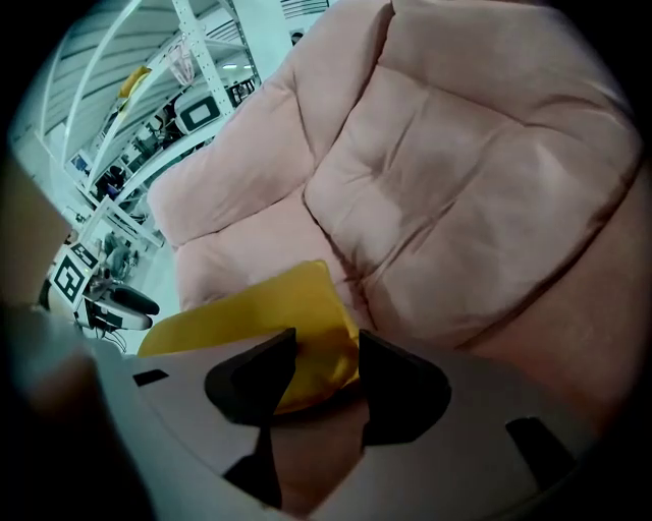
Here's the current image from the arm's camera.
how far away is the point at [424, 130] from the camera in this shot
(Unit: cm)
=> 12.8 centimeters, roughly.
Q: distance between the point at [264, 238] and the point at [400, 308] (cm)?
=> I get 25.8 centimeters.
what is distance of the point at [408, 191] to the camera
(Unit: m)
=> Around 0.170 meters.
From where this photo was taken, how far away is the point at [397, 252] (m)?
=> 0.172 meters, roughly.
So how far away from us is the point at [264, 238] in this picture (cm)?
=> 28.4 centimeters or so.
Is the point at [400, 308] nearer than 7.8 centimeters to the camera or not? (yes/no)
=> no
